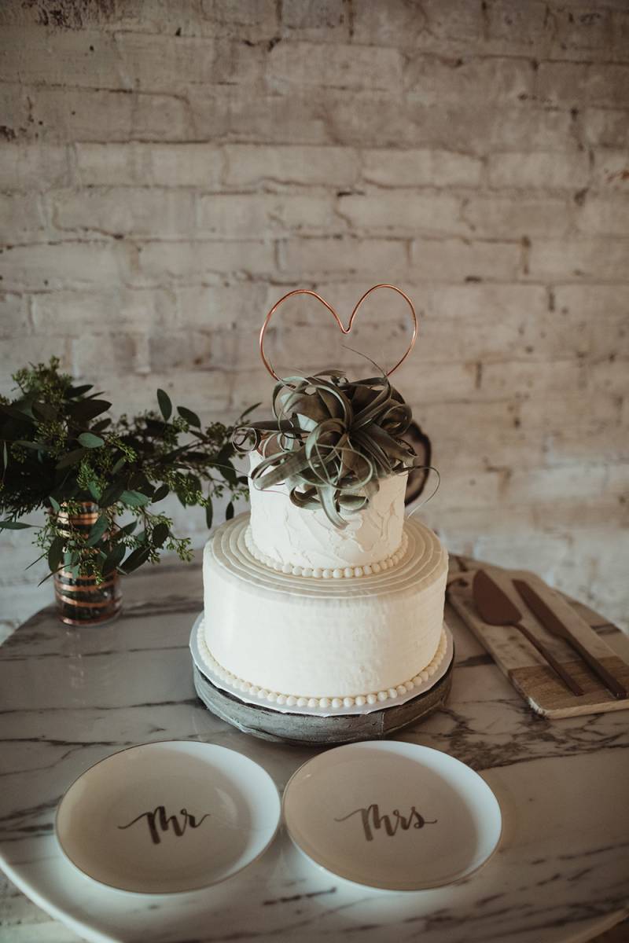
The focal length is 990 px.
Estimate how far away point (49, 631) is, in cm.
116.2
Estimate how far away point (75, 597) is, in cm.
116.1
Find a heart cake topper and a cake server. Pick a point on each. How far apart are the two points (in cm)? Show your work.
Heart cake topper: pixel (332, 432), depth ~ 88.4 cm
Cake server: pixel (512, 617), depth ~ 116.2 cm
Offset in the image plane ~ 29.8 cm
Depth offset = 116.2 - 88.4 = 27.8 cm
Total distance = sqrt(offset in the image plane**2 + depth offset**2) = sqrt(29.8**2 + 27.8**2) = 40.8 cm
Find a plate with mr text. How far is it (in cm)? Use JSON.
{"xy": [168, 817], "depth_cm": 86.8}
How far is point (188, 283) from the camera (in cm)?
145.4
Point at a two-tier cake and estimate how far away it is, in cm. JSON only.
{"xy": [325, 555], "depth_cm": 93.9}
